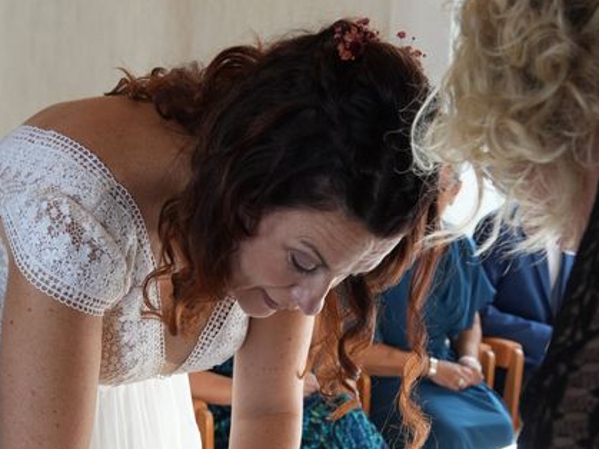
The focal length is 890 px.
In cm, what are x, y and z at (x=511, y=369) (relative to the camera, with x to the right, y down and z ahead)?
(77, 53, 328)

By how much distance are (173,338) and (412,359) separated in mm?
378

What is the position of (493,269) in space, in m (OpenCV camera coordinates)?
(0.78, 0.18, 3.61)

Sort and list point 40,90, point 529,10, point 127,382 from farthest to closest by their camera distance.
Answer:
point 40,90 > point 127,382 > point 529,10

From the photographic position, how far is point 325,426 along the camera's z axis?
2.36 metres

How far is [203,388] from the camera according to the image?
2341mm

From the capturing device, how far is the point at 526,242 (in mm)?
910

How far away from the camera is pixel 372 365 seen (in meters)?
2.78

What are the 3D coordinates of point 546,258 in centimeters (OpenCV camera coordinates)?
(97, 13, 354)

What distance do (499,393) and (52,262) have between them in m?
2.92

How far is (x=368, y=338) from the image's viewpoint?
4.39ft

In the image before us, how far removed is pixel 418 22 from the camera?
10.5 ft

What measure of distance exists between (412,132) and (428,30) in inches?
93.9

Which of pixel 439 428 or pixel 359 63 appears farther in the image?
pixel 439 428

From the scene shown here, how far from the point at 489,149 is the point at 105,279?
0.50 metres

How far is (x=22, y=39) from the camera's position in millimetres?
3316

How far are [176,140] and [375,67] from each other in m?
0.28

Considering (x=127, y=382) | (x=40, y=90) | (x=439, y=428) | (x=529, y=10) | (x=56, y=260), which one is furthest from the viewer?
(x=40, y=90)

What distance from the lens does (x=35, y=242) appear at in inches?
40.1

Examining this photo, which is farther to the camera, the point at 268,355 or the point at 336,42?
the point at 268,355

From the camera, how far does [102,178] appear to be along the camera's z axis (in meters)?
1.07

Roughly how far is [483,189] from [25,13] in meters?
2.80

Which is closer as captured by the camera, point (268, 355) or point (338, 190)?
point (338, 190)
